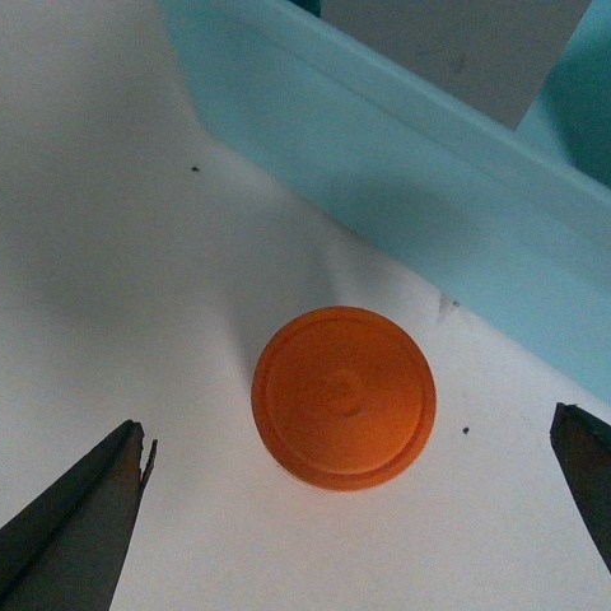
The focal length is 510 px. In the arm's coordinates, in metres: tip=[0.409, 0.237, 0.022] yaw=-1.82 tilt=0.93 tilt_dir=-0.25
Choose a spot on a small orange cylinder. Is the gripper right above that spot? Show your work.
Small orange cylinder: at (344, 397)
Where the gripper would land: (318, 443)
Offset right in the picture ≈ 0.007 m
Offset up in the picture ≈ 0.011 m
Picture right, in the arm's axes = (cos(yaw), sin(yaw)) = (cos(-1.82), sin(-1.82)) = (-0.247, -0.969)
Picture up, in the arm's axes = (-sin(yaw), cos(yaw)) = (0.969, -0.247)
Move = offset right × picture right + offset up × picture up = 0.007 × (-0.247, -0.969) + 0.011 × (0.969, -0.247) = (0.009, -0.009) m
New position = tip + move = (0.409, 0.237) + (0.009, -0.009) = (0.418, 0.228) m
Distance to move = √(0.009² + (-0.009)²) = 0.013 m
Lined up (within 0.02 m)? 0.013 < 0.02, so yes
